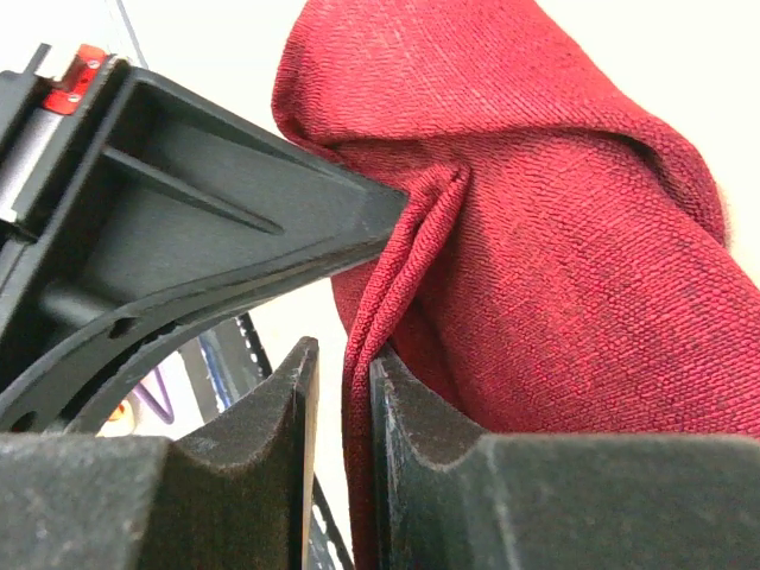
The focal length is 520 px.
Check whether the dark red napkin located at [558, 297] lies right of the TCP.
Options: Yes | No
Yes
